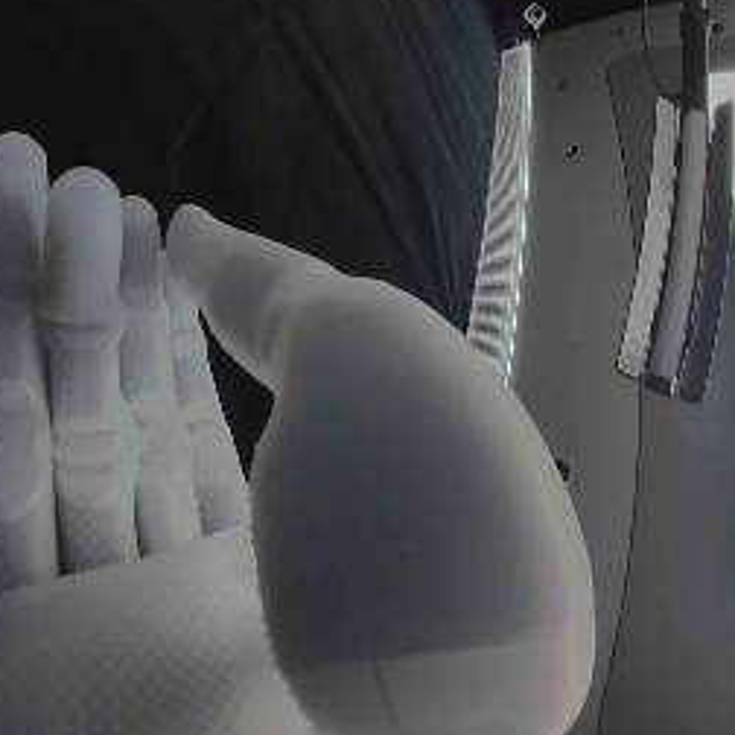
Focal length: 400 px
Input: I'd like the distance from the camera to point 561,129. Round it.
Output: Around 192 centimeters
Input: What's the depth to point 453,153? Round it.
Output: Around 163 centimeters
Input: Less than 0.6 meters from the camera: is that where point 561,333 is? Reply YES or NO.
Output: NO
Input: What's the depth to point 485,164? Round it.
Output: Around 199 centimeters
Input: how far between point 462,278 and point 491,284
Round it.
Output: Around 16 centimeters
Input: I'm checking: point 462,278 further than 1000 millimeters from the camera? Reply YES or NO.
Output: YES
